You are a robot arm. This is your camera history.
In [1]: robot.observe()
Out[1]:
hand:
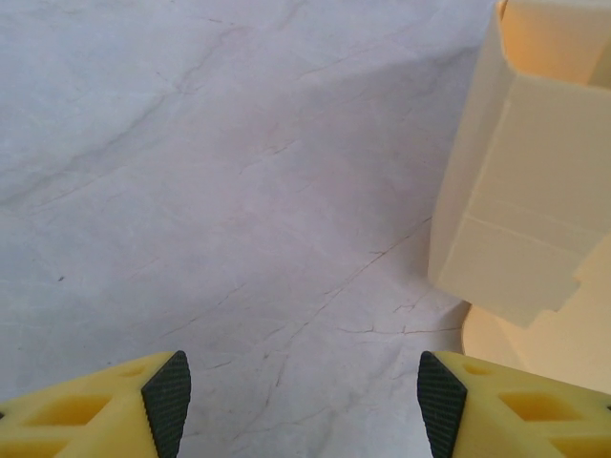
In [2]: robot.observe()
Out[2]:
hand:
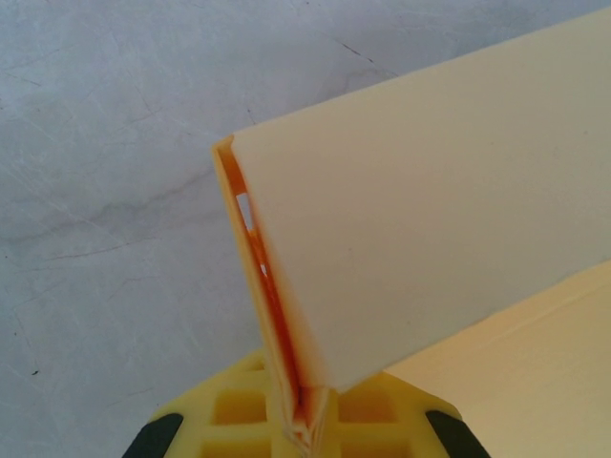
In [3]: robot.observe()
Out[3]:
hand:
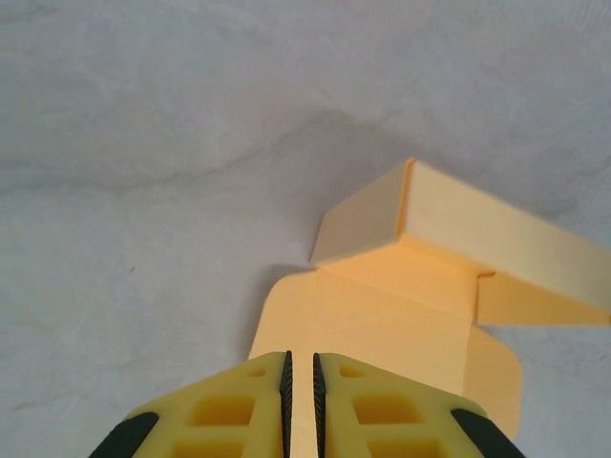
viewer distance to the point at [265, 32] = 28.7 cm
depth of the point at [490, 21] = 38.4 cm
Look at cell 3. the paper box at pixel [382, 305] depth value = 27.5 cm
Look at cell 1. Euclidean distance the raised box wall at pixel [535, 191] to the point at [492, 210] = 1.4 cm
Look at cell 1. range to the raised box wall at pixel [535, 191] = 10.7 cm
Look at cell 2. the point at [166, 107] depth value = 16.7 cm
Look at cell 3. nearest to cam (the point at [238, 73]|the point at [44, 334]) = The point at [44, 334]
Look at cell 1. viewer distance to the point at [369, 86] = 24.0 cm
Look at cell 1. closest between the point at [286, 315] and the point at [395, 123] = The point at [286, 315]
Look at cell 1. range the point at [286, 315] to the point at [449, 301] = 7.9 cm
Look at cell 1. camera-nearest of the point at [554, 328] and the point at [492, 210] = The point at [492, 210]
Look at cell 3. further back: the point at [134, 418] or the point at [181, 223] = The point at [181, 223]
